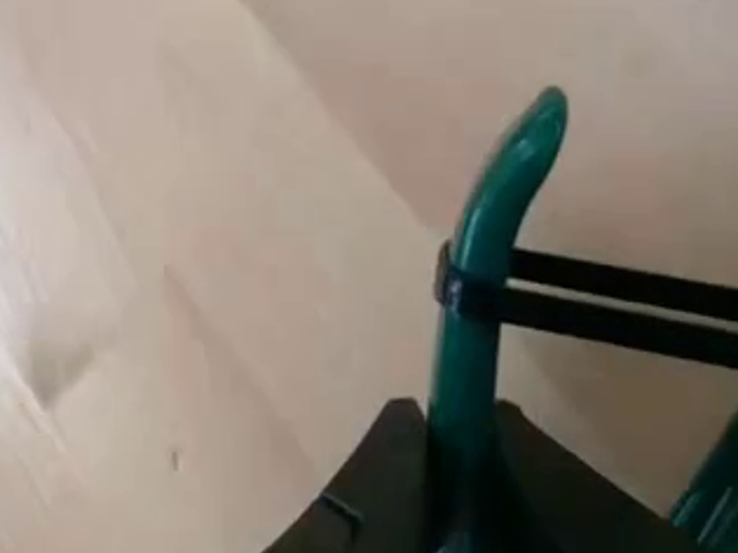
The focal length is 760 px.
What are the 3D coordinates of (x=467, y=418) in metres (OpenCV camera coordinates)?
(0.012, 0.018, 0.094)

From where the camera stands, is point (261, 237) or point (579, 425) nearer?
point (579, 425)

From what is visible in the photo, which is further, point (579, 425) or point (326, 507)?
point (579, 425)

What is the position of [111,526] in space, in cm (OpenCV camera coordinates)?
(-5.7, 5.5, 16.6)

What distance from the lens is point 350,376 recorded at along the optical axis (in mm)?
143

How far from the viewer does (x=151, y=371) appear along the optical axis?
0.160m

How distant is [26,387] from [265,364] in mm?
63

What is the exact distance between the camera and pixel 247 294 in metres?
0.150

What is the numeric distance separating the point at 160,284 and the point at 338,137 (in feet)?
0.161

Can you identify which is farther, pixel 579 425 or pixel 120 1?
pixel 120 1

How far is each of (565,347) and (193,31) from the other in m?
0.094

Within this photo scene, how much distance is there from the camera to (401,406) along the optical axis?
0.104 meters

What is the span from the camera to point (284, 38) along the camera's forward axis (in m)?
0.145

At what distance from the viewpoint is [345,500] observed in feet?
0.242

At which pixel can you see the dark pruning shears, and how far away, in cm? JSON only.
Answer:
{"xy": [671, 336], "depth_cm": 9.2}

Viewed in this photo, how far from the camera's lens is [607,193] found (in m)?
0.124

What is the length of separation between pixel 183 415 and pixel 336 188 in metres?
0.058

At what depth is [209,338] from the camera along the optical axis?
0.154 metres
